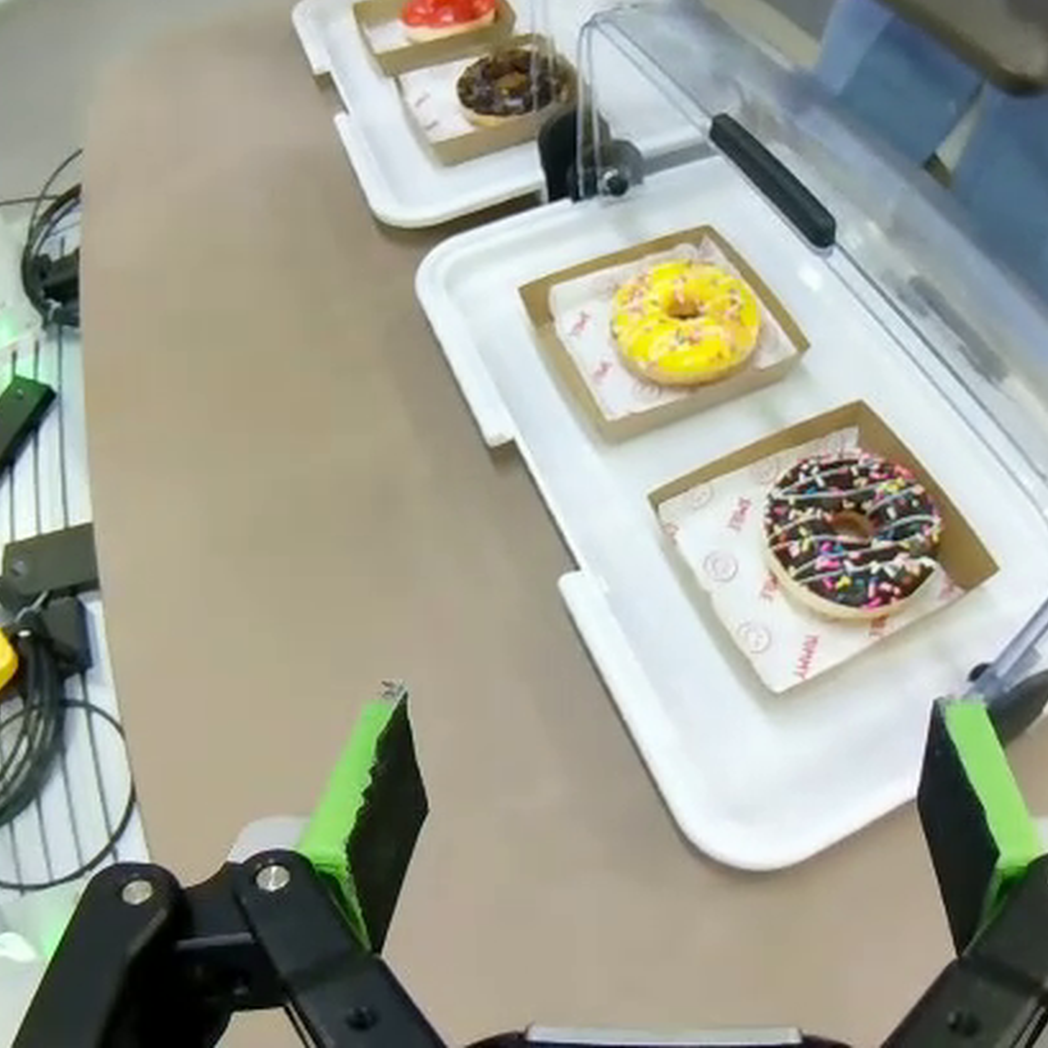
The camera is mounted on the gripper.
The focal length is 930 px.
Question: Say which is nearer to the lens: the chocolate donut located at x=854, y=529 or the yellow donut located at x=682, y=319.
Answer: chocolate donut

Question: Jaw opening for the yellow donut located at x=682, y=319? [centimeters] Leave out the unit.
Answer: 8.8

